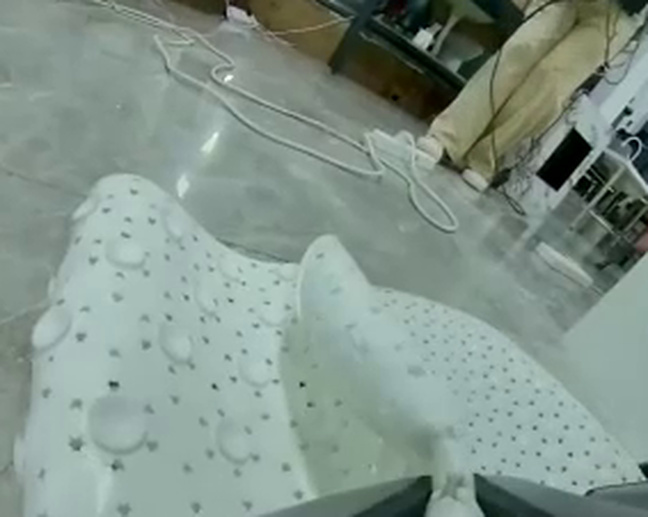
Along the viewing direction, how far away is the point at (202,101)? Answer: 0.51 meters.
The point at (543,156) is how far from the camera? Answer: 1.99 meters.
distance from camera to the point at (454,90)? Answer: 2.11 meters.
How far is the point at (557,138) from where the picture was taken? Answer: 1.92 meters.
